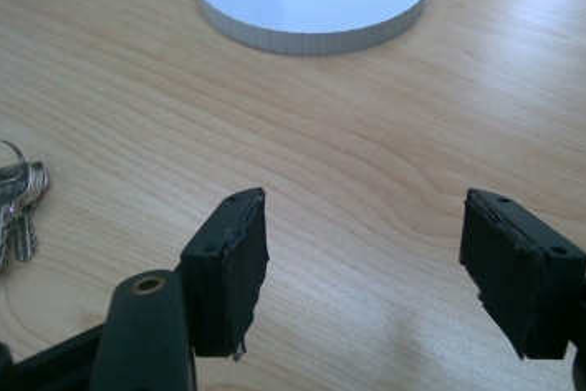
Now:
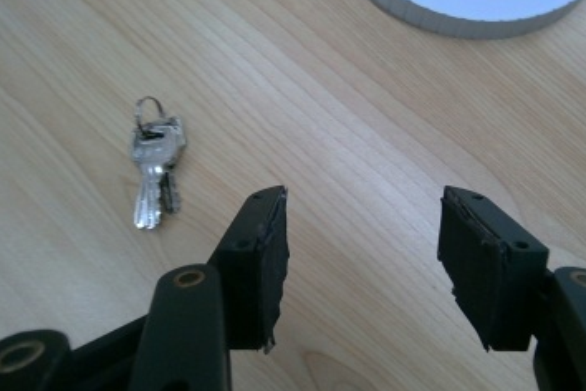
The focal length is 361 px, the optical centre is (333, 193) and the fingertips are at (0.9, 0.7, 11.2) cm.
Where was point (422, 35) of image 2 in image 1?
[292, 59]
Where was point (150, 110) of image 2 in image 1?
[3, 153]
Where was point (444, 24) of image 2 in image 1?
[305, 43]
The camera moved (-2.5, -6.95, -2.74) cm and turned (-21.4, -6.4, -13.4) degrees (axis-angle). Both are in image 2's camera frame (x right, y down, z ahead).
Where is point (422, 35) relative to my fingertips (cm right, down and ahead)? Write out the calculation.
In image 1: (292, 59)
Lens distortion: small
With the camera's turn undone = (292, 59) rotated by (21.4, 6.4, 13.4) degrees = (386, -131)
Parallax in y = -131 − 35 = -166 px
Pixels from centre = -131 − 193 = -324 px
Depth = (focal length × move down − pixels from centre × move ahead) ÷ parallax = (361 × (-6.95) − (-324) × (-2.74)) ÷ (-166) = (-2508.95 − 887.76) ÷ (-166) = -3396.71 ÷ (-166) = 20.5 cm
Right of the camera = (x − centre x) × depth ÷ focal length = (422 − 333) × 20.5 ÷ 361 = 5.1 cm
Down from the camera = (y − centre y) × depth ÷ focal length = (35 − 193) × 20.5 ÷ 361 = -9.0 cm
From the fingertips = (right, down, depth) − fingertips = (5.1, -9.0, 20.5) − (0.9, 0.7, 11.2) = (4.2, -9.7, 9.3) cm
Between the fingers? no
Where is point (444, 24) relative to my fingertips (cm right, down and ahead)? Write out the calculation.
In image 1: (305, 43)
Lens distortion: small
With the camera's turn undone = (305, 43) rotated by (21.4, 6.4, 13.4) degrees = (408, -153)
Parallax in y = -153 − 24 = -177 px
Pixels from centre = -153 − 193 = -346 px
Depth = (focal length × move down − pixels from centre × move ahead) ÷ parallax = (361 × (-6.95) − (-346) × (-2.74)) ÷ (-177) = (-2508.95 − 948.04) ÷ (-177) = -3456.99 ÷ (-177) = 19.5 cm
Right of the camera = (x − centre x) × depth ÷ focal length = (444 − 333) × 19.5 ÷ 361 = 6.0 cm
Down from the camera = (y − centre y) × depth ÷ focal length = (24 − 193) × 19.5 ÷ 361 = -9.1 cm
From the fingertips = (right, down, depth) − fingertips = (6.0, -9.1, 19.5) − (0.9, 0.7, 11.2) = (5.1, -9.8, 8.3) cm
Between the fingers? no
